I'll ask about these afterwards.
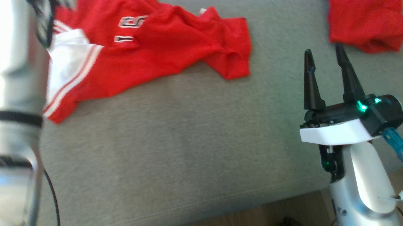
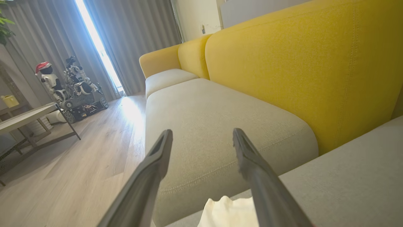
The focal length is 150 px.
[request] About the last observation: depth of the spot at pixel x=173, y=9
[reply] 2.86 metres
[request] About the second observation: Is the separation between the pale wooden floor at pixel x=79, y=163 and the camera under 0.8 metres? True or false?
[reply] false
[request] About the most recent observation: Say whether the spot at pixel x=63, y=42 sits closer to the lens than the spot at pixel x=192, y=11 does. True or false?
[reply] false
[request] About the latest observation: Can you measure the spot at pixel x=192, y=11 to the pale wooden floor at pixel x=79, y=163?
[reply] 2.20 metres
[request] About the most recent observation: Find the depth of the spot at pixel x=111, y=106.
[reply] 2.81 metres
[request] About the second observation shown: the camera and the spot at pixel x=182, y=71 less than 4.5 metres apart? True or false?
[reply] true
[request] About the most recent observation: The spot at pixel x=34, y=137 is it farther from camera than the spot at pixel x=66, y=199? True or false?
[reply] true
